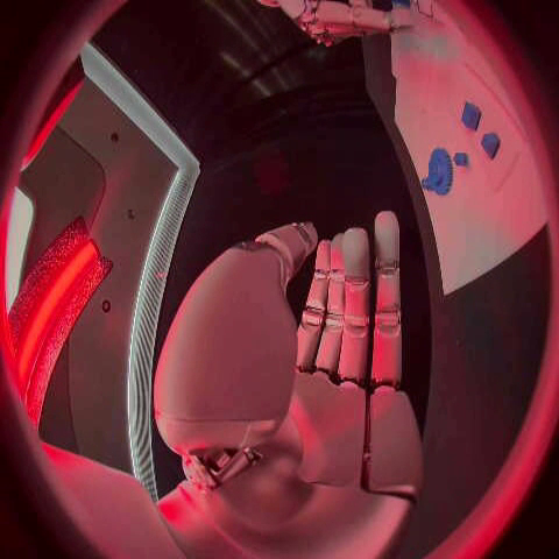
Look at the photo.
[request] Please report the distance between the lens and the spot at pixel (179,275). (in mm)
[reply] 1183 millimetres.
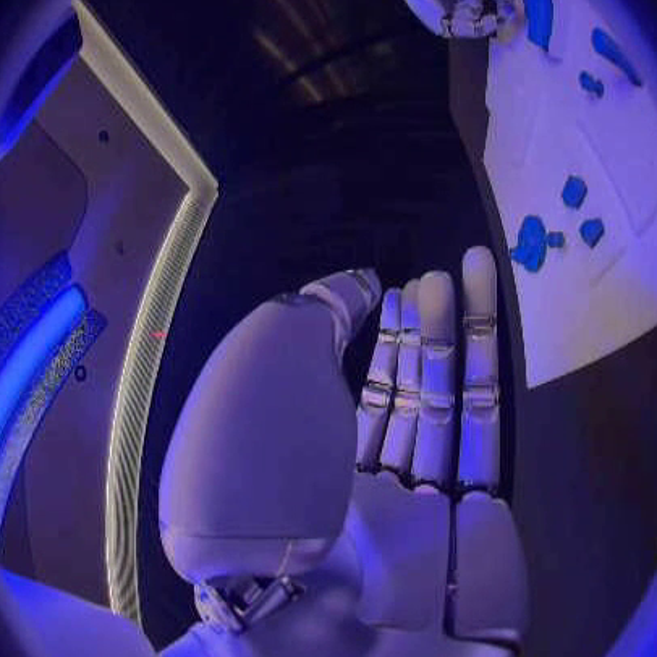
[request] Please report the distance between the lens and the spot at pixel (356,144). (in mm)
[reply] 994 millimetres.
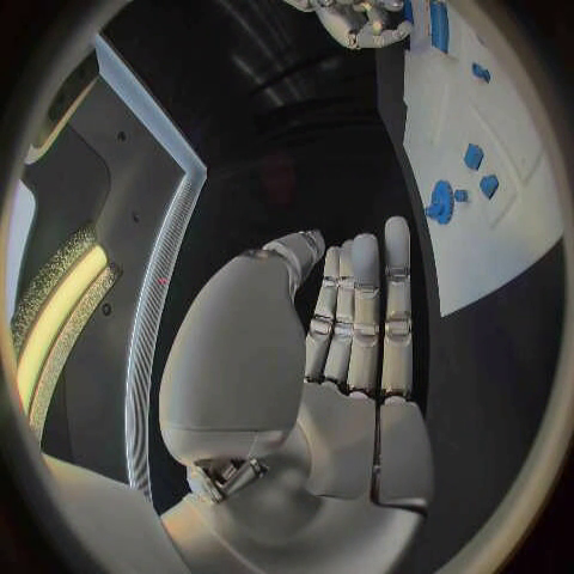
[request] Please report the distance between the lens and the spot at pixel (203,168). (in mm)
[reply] 1559 millimetres.
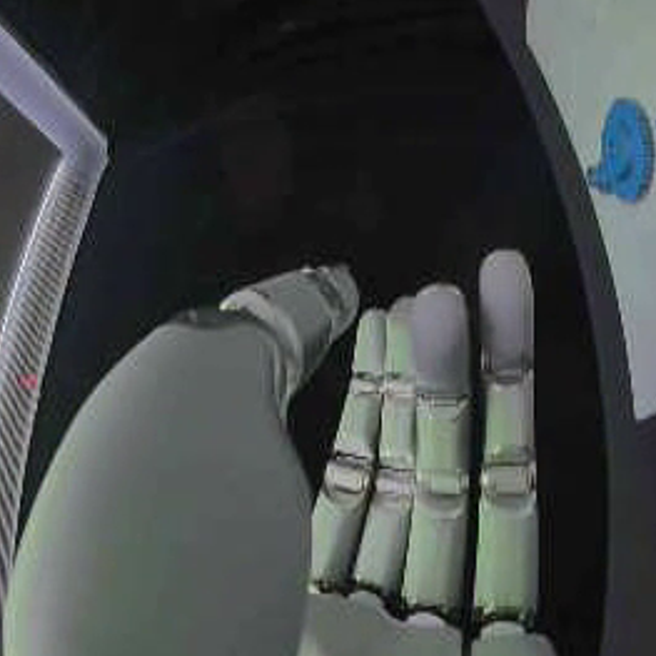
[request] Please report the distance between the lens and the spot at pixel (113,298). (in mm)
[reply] 1060 millimetres.
